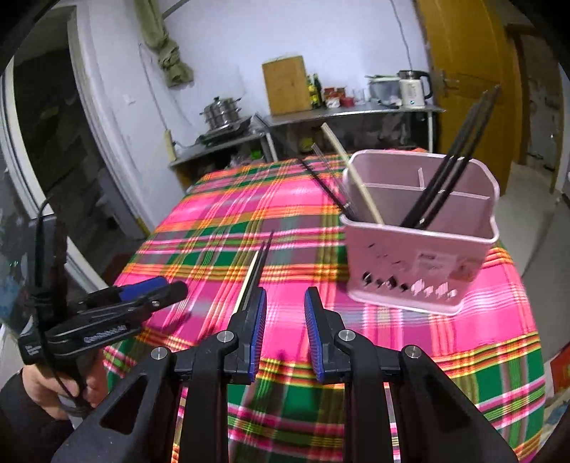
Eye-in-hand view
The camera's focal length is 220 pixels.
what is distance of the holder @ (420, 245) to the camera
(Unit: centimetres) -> 15.3 cm
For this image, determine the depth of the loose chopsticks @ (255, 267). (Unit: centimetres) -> 32.5 cm
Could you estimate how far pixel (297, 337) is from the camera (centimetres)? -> 22.2 cm
